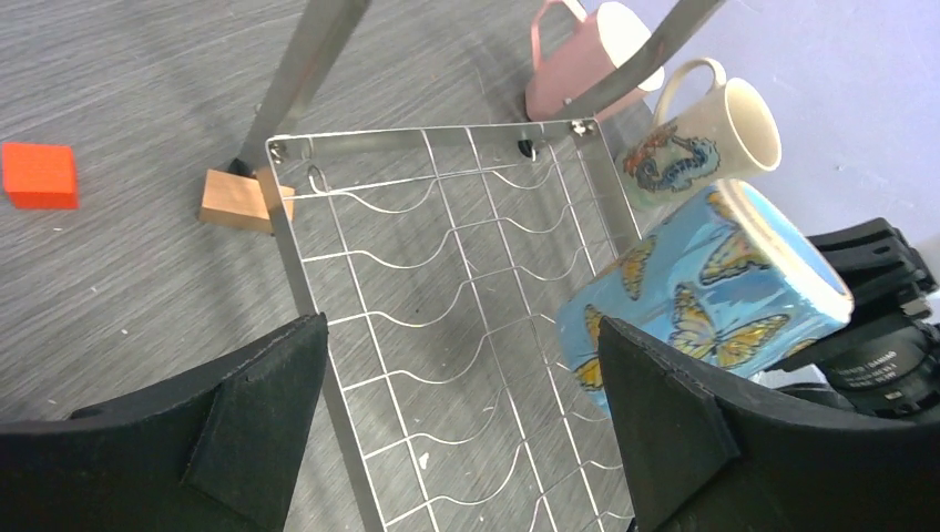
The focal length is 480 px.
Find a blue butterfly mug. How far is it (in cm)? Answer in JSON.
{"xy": [726, 285], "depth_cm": 19.9}
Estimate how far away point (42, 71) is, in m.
0.264
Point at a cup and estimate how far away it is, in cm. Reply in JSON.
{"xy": [716, 143], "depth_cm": 43.7}
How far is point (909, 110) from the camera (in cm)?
49.8
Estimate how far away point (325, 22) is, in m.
0.182
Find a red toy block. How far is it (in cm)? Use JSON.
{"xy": [40, 176], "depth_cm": 23.1}
